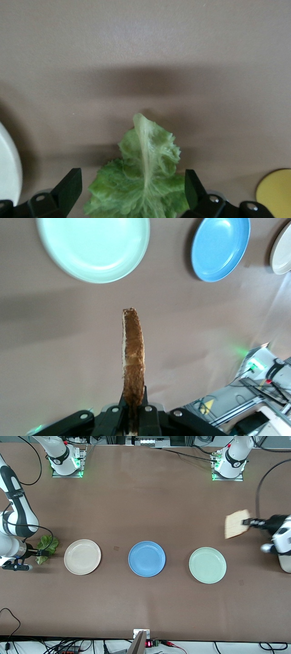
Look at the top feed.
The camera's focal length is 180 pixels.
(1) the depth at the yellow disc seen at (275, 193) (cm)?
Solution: About 18.4 cm.
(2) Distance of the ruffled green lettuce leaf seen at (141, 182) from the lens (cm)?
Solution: It's roughly 19.0 cm from the lens.
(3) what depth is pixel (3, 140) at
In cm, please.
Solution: About 16.7 cm from the camera.
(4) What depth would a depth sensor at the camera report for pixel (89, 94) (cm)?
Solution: Maybe 18.0 cm.
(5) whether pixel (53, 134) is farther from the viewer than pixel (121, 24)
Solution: yes
